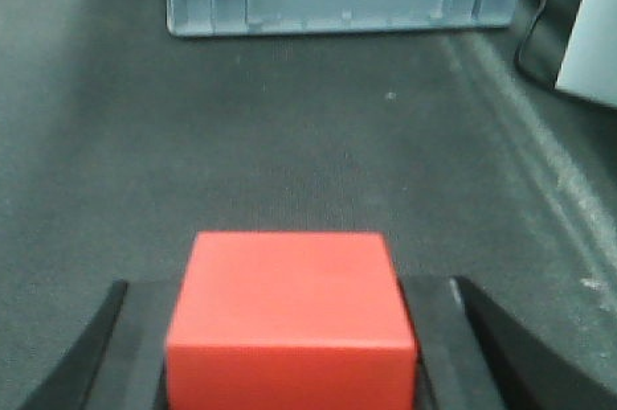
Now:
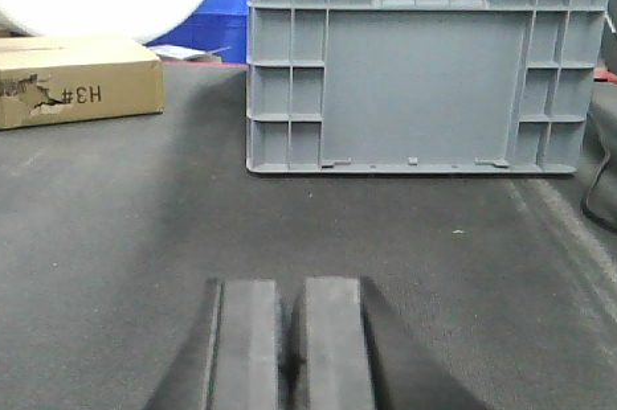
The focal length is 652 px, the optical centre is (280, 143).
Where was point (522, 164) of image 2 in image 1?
[458, 17]
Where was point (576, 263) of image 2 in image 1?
[505, 126]
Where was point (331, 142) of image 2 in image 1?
out of view
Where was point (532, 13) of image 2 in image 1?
out of view
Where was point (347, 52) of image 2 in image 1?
out of view
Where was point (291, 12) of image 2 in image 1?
out of view
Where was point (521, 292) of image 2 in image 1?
[449, 161]
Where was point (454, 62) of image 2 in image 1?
out of view
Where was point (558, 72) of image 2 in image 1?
out of view
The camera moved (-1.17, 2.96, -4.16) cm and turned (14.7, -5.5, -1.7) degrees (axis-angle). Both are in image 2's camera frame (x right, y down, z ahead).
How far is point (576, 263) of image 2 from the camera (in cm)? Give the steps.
Same point in image 1: (505, 126)
Lens distortion: small
Corrected for the turn = (505, 126) rotated by (-14.7, 5.5, 1.7) degrees = (584, 307)
Disparity in y = 307 - 263 = 44 px
Pixels from centre = 307 - 143 = 164 px
Depth = (focal length * move down - pixels from centre * move ahead) / disparity = (652 * 2.96 - 164 * (-4.16)) / 44 = (1929.92 - (-682.24)) / 44 = 2612.16 / 44 = 59.4 cm
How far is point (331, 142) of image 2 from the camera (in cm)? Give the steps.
Same point in image 1: out of view, so can't triangulate
Depth ≈ 76.2 cm
